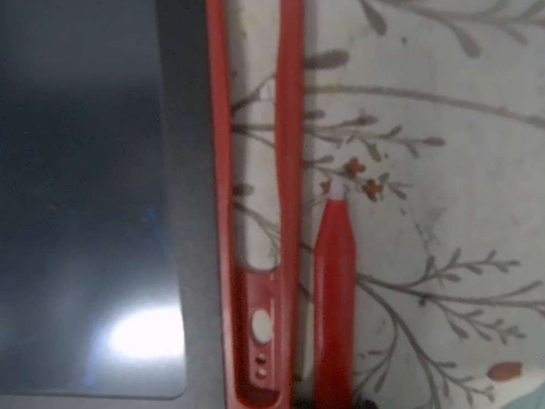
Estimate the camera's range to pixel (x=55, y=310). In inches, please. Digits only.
3.7
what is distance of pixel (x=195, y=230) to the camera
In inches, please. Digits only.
3.2
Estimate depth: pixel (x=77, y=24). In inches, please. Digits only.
2.9
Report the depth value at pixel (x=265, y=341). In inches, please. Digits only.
3.5
